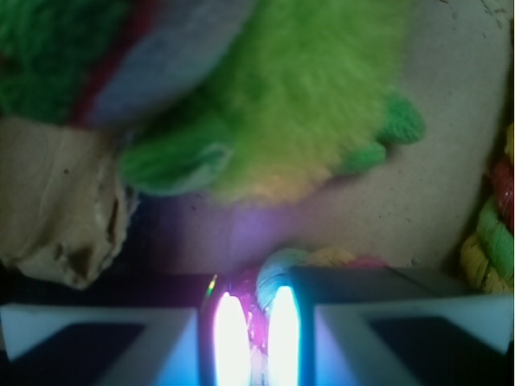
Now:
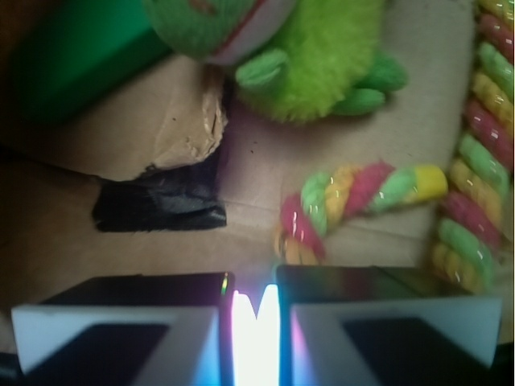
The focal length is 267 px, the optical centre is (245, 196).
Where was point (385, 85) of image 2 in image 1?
moved
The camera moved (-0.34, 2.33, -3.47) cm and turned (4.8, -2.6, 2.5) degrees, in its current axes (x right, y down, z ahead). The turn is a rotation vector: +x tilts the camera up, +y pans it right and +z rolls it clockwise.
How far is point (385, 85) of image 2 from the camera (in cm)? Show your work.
In image 1: it moved, so can't triangulate
Depth by eye ≈ 8.5 cm
